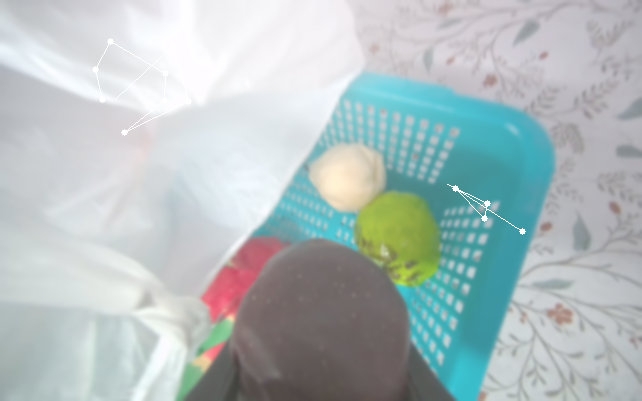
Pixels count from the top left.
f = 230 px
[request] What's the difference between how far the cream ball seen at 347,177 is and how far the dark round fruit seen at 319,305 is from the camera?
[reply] It's 13.6 cm deeper.
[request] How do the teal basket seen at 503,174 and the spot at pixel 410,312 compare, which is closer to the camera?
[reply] That's the teal basket seen at 503,174.
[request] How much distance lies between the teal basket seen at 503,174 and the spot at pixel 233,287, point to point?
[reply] I'd say 21.2 cm.
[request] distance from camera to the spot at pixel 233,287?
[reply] It's about 18.6 cm away.
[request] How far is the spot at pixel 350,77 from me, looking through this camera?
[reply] The depth is 16.2 cm.
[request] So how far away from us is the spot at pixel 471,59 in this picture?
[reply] Estimated at 25.6 cm.
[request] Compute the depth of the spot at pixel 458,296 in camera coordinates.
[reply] It's about 14.9 cm away.
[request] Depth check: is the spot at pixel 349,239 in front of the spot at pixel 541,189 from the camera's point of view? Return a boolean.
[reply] False
